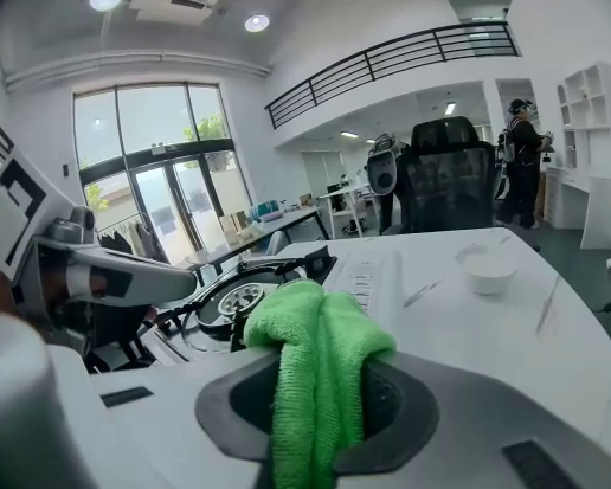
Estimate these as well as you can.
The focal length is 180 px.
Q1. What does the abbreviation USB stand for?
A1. Universal Serial Bus

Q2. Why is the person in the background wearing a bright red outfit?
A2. The person's outfit isn't bright red; they are dressed in dark clothes.

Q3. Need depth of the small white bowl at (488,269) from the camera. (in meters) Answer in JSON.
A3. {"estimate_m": 0.21}

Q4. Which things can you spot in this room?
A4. I can see a green cloth, a white bowl, a gas stove, a black office chair, tables, shelves, tall windows, a balcony railing and a person.

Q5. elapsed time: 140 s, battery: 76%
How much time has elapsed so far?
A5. The elapsed time is 140 s.

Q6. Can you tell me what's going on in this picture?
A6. A gripper holds a green cloth over a white table with a stove and a bowl, in a bright, high-ceilinged workspace where someone stands in the background.

